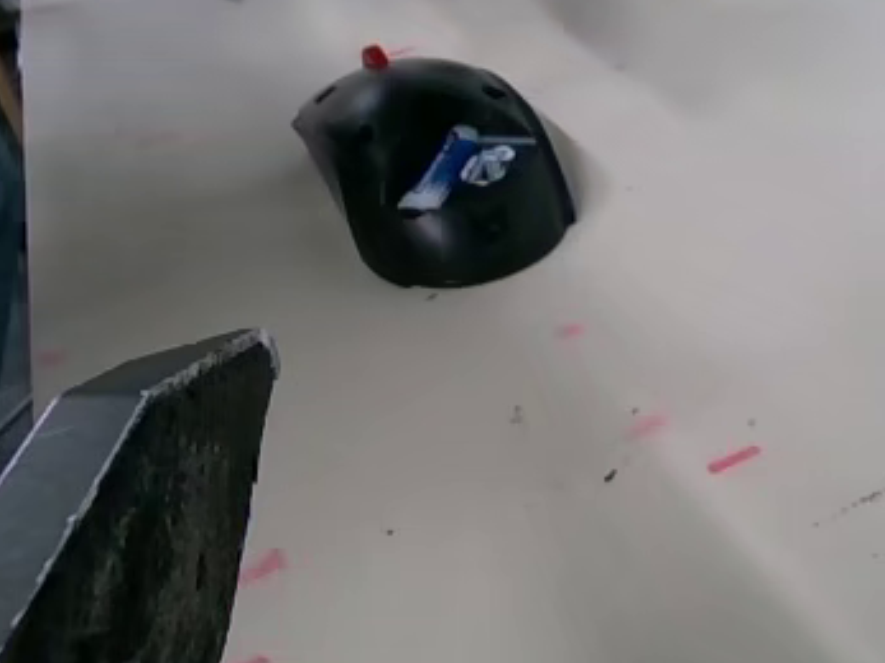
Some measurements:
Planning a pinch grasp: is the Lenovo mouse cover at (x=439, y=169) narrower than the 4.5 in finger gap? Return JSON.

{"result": true}

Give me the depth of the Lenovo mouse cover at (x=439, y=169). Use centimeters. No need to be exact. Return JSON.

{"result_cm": 26}

